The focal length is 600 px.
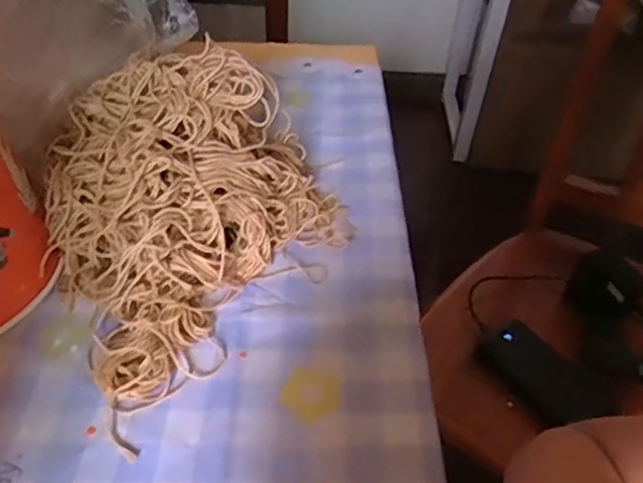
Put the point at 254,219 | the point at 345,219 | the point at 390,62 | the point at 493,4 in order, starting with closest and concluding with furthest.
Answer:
the point at 254,219, the point at 345,219, the point at 493,4, the point at 390,62

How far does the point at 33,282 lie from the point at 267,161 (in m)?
0.17

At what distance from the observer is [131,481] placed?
0.31 metres

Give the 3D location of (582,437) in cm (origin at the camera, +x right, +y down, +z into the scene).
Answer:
(12.5, 9.3, 28.6)

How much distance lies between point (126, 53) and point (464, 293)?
52.6cm

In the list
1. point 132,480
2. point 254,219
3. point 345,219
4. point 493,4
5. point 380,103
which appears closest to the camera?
point 132,480

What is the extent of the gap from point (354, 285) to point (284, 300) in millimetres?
49

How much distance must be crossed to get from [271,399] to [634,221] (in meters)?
0.78

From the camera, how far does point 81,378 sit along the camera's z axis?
0.35 m

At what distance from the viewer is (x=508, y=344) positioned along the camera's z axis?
70.7cm

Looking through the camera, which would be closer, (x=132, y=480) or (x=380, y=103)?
(x=132, y=480)

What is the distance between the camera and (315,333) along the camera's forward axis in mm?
386

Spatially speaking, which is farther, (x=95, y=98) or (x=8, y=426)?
(x=95, y=98)

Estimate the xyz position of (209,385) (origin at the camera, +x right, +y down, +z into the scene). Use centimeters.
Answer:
(-6.6, 8.4, 35.1)

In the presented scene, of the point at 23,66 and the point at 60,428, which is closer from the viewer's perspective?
the point at 60,428

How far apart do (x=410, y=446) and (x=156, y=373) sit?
0.15 meters

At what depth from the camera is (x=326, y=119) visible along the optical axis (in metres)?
0.56

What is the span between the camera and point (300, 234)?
443mm

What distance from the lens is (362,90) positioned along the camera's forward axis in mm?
608

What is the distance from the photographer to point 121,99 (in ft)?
1.36

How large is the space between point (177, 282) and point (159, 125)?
0.11 metres

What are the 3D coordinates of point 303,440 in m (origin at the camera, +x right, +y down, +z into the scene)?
(-0.010, 0.110, 0.331)

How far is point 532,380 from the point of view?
0.70 metres
